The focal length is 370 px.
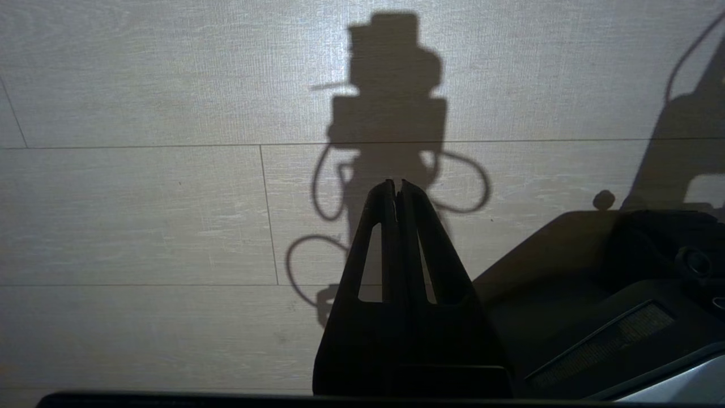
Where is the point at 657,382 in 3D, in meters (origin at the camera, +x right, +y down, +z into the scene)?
(0.196, 0.118, 0.242)

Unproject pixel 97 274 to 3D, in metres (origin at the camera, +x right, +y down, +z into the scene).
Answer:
(-0.373, 0.095, 0.509)

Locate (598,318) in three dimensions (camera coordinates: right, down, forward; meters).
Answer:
(0.196, 0.093, 0.304)

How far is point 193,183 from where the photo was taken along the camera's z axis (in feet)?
1.488

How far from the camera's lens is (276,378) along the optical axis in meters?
0.574

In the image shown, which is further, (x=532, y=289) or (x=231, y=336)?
(x=231, y=336)

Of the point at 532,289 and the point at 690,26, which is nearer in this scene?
the point at 690,26

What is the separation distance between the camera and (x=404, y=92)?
408 millimetres

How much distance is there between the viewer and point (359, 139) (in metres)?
0.429

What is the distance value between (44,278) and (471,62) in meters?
0.637

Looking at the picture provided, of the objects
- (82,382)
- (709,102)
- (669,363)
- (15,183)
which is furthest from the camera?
(82,382)

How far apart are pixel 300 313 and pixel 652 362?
401 mm

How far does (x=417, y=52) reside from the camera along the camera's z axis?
39.3cm

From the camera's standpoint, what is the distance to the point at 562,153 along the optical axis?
43.3cm

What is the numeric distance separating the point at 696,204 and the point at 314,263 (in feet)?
1.603

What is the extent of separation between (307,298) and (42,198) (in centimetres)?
36.6

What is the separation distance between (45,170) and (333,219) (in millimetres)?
363

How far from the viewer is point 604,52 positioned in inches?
15.39

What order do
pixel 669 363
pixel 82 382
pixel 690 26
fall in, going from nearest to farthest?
pixel 669 363
pixel 690 26
pixel 82 382

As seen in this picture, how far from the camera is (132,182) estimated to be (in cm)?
45.4

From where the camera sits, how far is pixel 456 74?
401 millimetres

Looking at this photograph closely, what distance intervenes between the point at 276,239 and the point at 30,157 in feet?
1.033

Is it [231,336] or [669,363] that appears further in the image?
[231,336]
